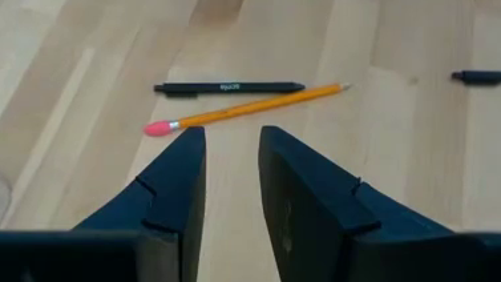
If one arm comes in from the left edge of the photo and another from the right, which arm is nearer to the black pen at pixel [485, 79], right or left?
right
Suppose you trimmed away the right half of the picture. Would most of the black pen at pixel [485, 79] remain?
no
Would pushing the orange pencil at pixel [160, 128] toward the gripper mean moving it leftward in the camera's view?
no
